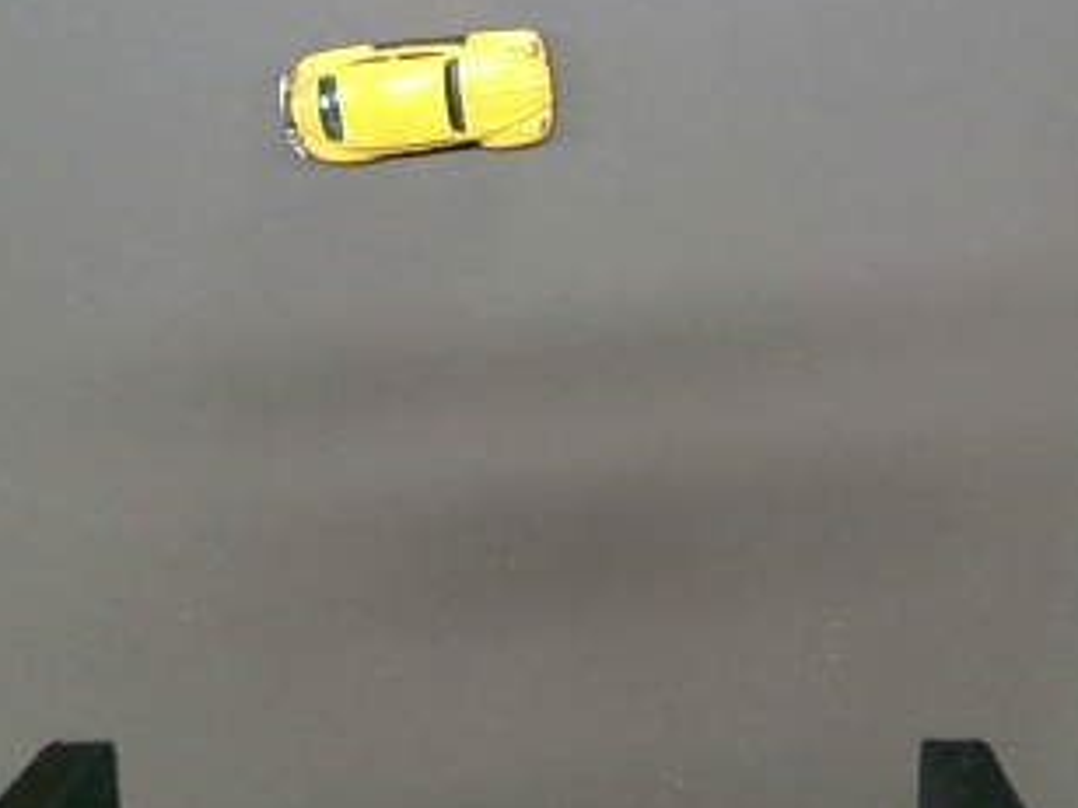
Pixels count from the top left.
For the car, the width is 5 cm.
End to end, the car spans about 11 cm.
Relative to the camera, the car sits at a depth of 53 cm.
